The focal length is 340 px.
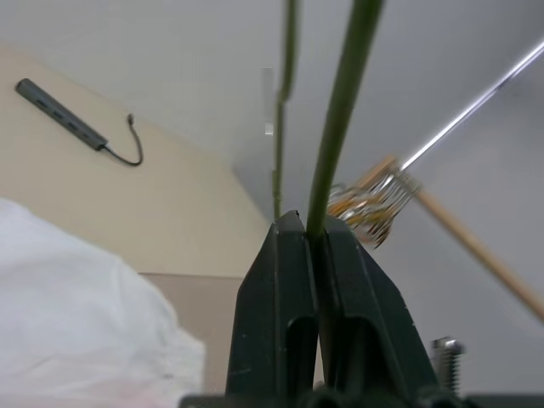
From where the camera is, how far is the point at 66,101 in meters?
0.519

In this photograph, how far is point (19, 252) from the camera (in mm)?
260

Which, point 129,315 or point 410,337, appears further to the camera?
point 129,315

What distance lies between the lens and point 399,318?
6.2 centimetres

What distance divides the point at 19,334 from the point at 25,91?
35.9 cm

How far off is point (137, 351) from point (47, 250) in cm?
11.5

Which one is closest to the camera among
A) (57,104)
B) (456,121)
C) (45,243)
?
(45,243)

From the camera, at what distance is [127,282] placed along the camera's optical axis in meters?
0.326

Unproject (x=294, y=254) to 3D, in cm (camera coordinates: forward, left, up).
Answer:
(7.3, -0.5, -1.0)

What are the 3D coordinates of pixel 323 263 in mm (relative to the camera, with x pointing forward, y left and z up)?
(72, -12, -12)

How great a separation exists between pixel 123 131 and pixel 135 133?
34 millimetres

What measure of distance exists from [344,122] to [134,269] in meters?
0.353

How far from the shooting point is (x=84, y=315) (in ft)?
0.867

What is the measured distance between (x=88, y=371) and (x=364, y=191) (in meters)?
0.670

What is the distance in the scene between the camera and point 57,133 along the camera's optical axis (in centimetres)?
44.9

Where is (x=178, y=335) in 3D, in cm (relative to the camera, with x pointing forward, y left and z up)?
(33.6, 9.1, -12.9)

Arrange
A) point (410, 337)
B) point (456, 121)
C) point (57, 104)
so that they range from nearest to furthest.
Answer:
point (410, 337)
point (57, 104)
point (456, 121)

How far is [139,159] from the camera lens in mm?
586

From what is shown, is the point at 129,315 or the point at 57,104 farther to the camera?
the point at 57,104

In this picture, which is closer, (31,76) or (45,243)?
(45,243)

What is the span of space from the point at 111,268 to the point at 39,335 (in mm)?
101

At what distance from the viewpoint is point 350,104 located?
0.203 ft

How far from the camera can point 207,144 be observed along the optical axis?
807mm
